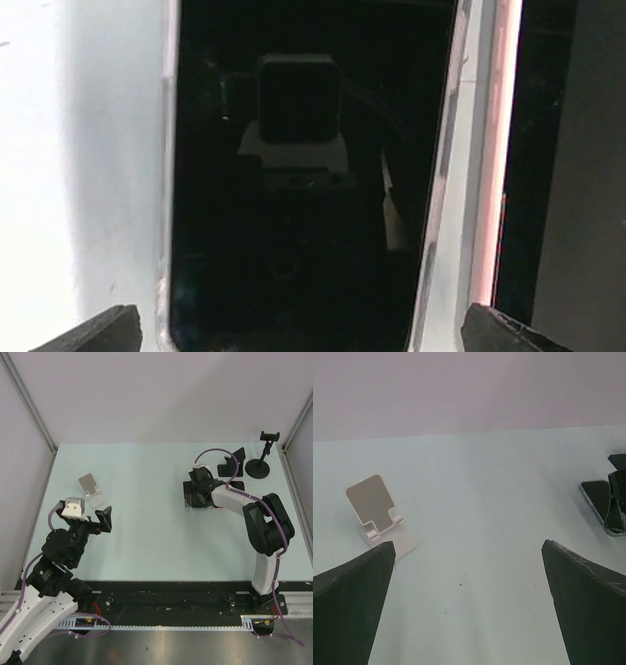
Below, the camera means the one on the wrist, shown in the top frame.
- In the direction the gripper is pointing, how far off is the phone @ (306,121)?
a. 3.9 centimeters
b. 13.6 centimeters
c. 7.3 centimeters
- a.
